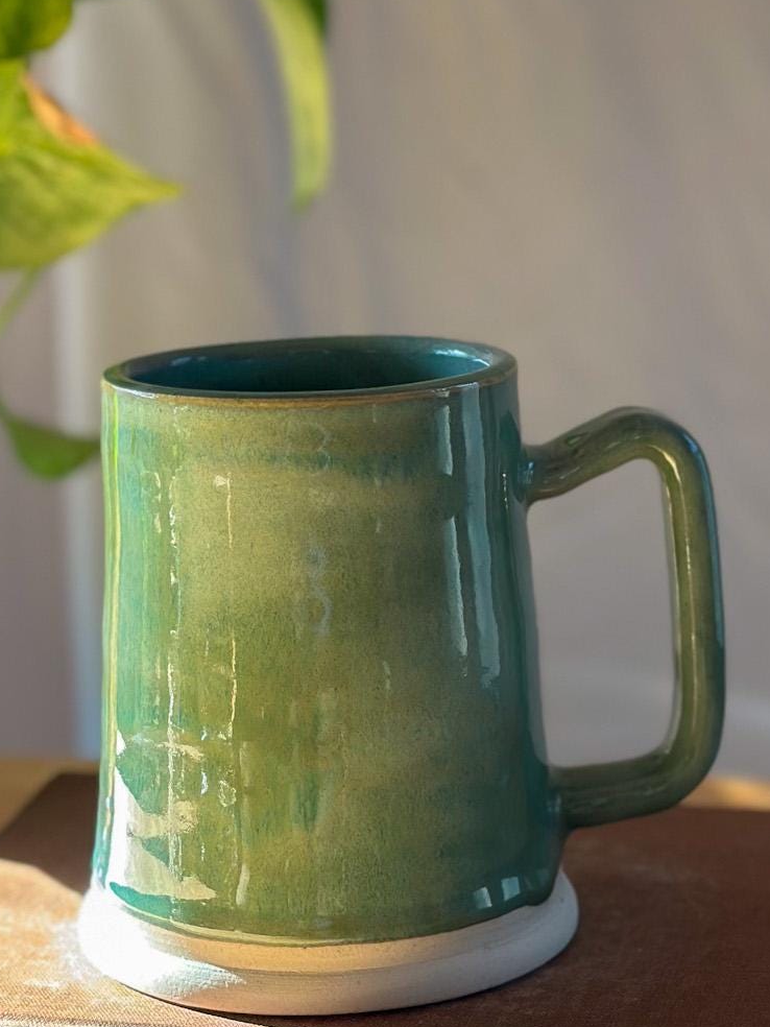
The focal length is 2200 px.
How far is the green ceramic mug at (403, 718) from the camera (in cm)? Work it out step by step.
Edges: (398, 338), (398, 1009)
Real size ~ 14.4 cm
Apparent size = 1009 - 338 = 671 px
Distance = focal length * real size / apparent size = 2200 * 14.4 / 671 = 47.2 cm
